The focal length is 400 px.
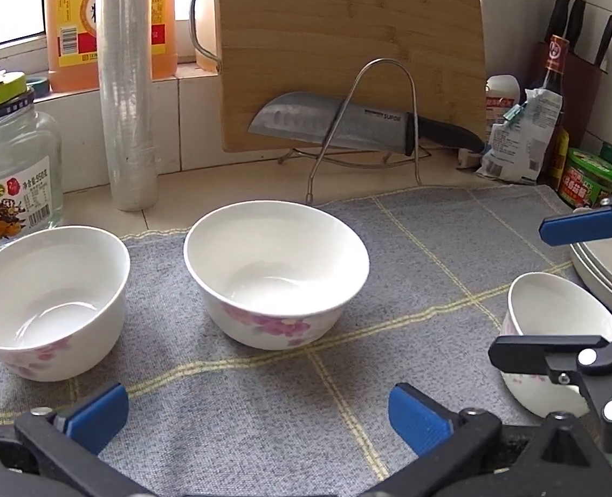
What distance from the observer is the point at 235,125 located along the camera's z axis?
34.5 cm

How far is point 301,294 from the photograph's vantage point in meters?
0.277

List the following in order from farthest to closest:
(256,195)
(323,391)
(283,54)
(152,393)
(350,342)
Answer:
(256,195), (283,54), (350,342), (323,391), (152,393)

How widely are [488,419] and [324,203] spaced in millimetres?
328

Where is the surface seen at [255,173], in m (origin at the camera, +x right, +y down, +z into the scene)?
(-0.055, -0.085, 0.445)

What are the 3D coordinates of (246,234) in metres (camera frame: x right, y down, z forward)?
(-0.041, -0.010, 0.277)

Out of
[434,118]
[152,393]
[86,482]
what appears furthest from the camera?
[434,118]

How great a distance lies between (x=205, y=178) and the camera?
426 mm

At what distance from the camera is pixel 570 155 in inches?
20.46

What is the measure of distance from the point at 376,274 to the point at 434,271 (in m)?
0.057

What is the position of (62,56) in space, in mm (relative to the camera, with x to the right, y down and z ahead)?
(-230, -198, 310)

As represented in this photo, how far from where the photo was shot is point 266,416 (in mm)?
203

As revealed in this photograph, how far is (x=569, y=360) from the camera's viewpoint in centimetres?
12.3

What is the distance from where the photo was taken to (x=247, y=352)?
9.38 inches

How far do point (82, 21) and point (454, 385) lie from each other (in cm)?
43.9

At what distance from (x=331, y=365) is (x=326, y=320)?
0.042 metres

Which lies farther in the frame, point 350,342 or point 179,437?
point 350,342

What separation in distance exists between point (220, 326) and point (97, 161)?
0.869ft

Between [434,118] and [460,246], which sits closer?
[460,246]

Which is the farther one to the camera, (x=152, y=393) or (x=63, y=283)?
(x=63, y=283)

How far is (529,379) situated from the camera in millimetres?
203

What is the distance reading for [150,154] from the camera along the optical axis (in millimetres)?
344

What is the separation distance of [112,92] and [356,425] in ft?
1.021
